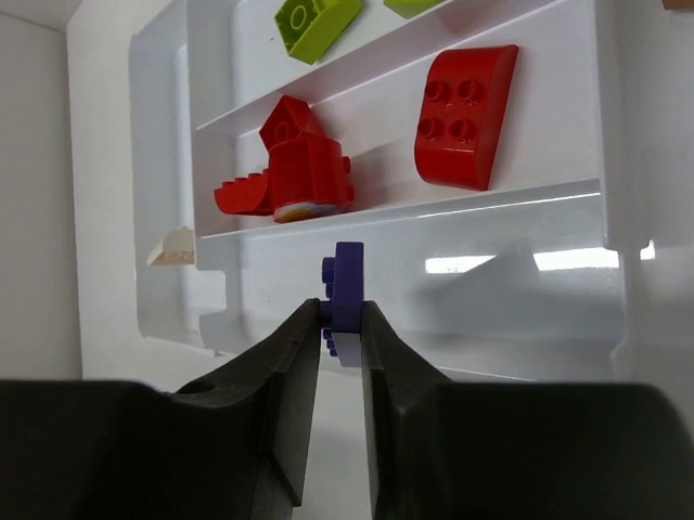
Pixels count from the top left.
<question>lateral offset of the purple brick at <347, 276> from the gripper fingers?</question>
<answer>3 millimeters to the right</answer>
